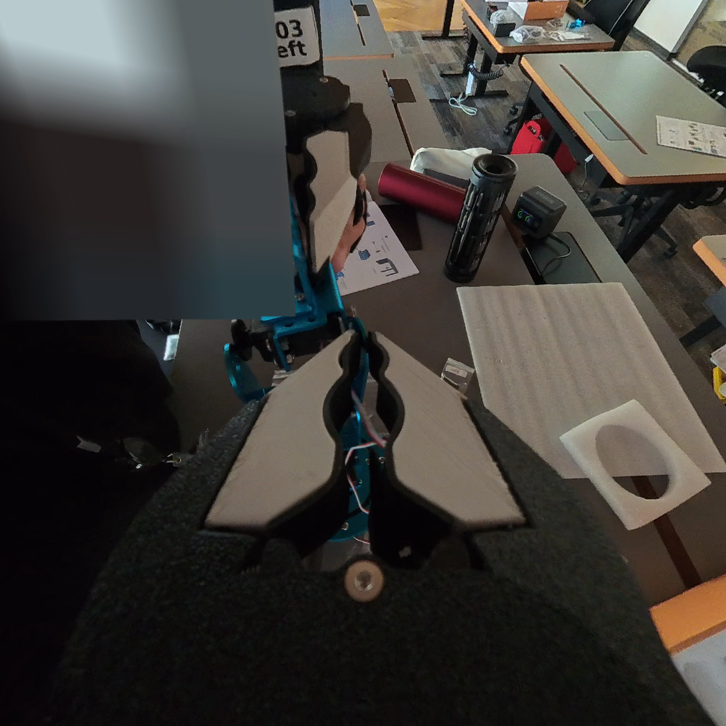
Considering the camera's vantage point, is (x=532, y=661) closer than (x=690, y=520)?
Yes

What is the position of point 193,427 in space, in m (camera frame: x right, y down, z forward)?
(-0.220, 0.085, 0.432)

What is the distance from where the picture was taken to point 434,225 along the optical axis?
635 mm

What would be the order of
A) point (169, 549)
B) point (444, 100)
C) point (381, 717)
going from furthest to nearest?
point (444, 100), point (169, 549), point (381, 717)

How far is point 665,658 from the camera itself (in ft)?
0.15

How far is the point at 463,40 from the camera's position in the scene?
402.0 cm

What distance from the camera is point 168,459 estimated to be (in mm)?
332

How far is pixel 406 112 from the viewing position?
1537mm

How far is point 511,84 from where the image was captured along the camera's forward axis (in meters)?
3.39

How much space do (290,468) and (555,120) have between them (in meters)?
2.30

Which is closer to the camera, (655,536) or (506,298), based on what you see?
(655,536)

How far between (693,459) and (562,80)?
2.16 metres

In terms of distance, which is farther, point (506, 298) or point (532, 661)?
point (506, 298)

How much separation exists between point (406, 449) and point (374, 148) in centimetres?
155.8

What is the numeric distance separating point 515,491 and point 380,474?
133mm

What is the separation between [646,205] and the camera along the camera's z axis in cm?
205.9

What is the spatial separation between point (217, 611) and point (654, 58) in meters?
3.03

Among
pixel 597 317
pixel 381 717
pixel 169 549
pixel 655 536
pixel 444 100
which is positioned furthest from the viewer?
pixel 444 100

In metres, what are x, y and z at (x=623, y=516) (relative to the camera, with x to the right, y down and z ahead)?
(0.290, 0.172, 0.362)

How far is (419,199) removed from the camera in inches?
24.57

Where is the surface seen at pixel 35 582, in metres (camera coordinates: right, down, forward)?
(-0.206, 0.138, 0.208)

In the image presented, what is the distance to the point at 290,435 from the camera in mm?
83

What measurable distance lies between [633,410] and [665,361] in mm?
127
